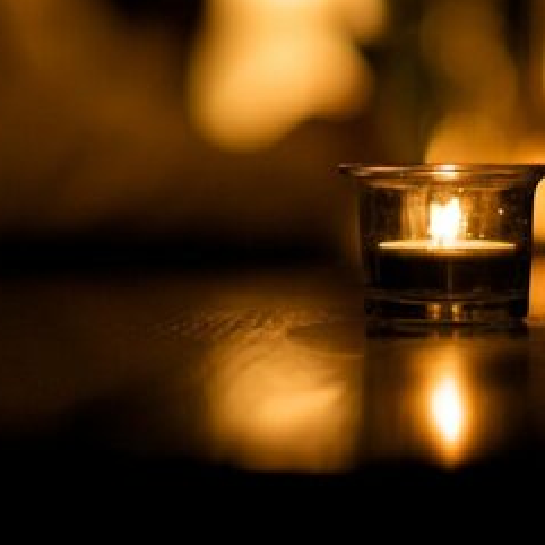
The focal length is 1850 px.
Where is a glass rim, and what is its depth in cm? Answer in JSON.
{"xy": [446, 170], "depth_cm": 51.6}
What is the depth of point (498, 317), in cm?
52.6
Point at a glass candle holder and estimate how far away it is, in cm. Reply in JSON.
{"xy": [446, 240], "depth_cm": 52.2}
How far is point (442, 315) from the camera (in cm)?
52.2
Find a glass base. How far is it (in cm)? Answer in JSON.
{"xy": [446, 310], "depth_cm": 52.2}
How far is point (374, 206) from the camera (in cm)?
52.8
